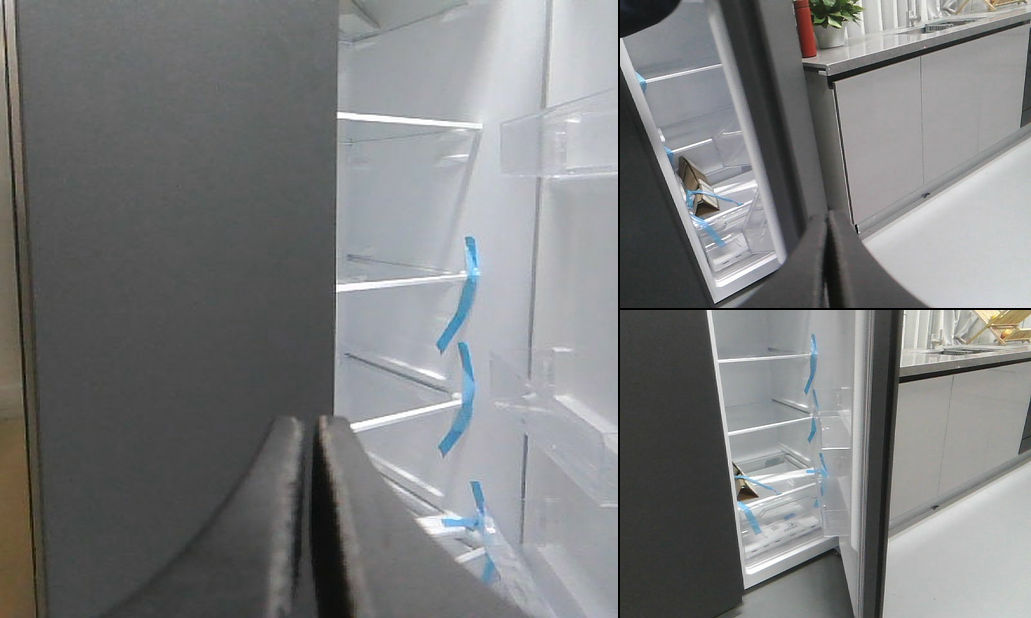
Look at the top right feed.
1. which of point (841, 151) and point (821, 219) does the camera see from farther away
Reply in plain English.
The more distant is point (841, 151).
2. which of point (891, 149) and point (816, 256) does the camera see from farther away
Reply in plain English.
The more distant is point (891, 149).
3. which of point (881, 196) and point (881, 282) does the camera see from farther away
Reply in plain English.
The more distant is point (881, 196).
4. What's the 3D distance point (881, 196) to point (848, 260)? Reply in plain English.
That's roughly 1419 mm.
